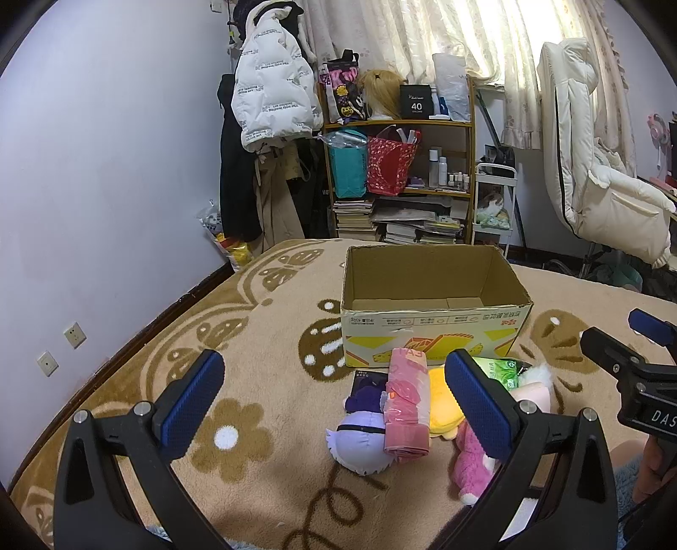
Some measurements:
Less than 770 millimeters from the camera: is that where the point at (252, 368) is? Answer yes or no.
yes

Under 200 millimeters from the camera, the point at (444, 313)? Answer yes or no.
no

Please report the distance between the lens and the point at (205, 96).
That's 1013 millimeters.

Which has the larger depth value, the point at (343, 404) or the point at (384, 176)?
The point at (384, 176) is the farther one.

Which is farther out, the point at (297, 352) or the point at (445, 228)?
It would be the point at (445, 228).

